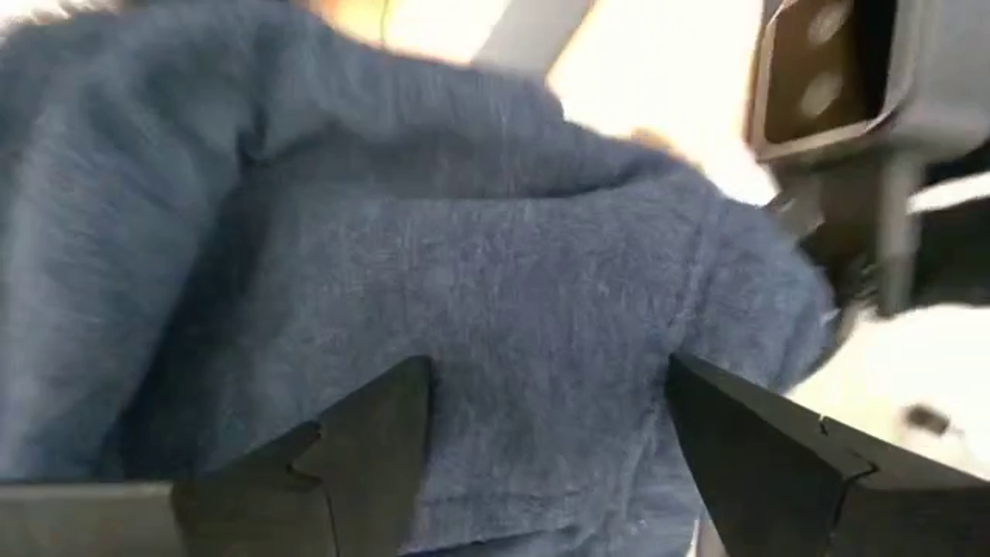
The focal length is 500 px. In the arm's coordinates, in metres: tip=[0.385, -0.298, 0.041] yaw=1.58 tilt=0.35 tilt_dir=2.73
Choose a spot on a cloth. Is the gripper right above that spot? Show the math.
Cloth: pixel (307, 208)
Going straight down, the gripper lands at: (545, 370)
Gap right in the picture ≈ -0.053 m
Gap up in the picture ≈ 0.036 m
Picture right, in the arm's axes = (cos(yaw), sin(yaw)) = (cos(1.58), sin(1.58)) = (-0.009, 1.000)
Picture up, in the arm's axes = (-sin(yaw), cos(yaw)) = (-1.000, -0.009)
Move = gap right × picture right + gap up × picture up = -0.053 × (-0.009, 1.000) + 0.036 × (-1.000, -0.009) = (-0.036, -0.053) m
Goal = tip + move = (0.385, -0.298) + (-0.036, -0.053) = (0.349, -0.351) m
Length of the move = √((-0.036)² + (-0.053)²) = 0.064 m
Lined up (within 0.02 m)? 0.064 ≥ 0.02, so no
